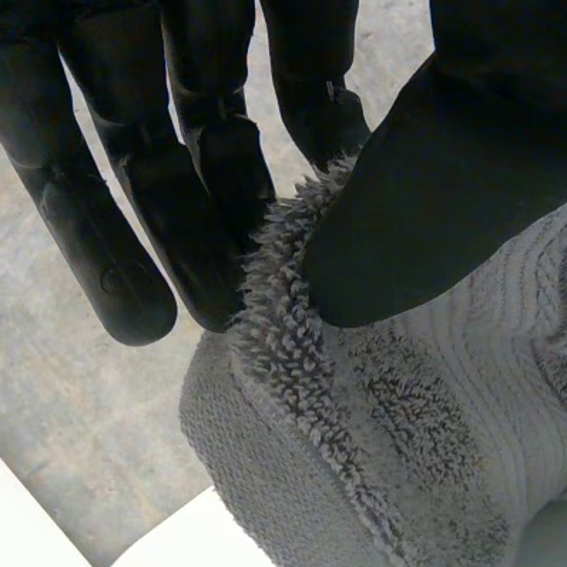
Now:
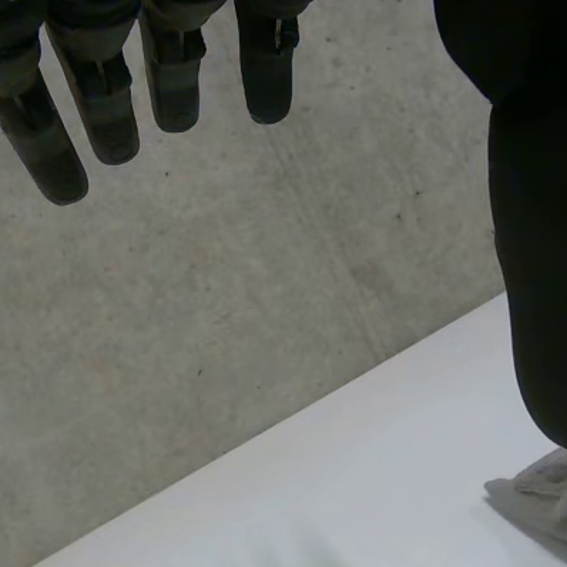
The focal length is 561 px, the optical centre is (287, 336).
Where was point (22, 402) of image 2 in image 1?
[131, 368]
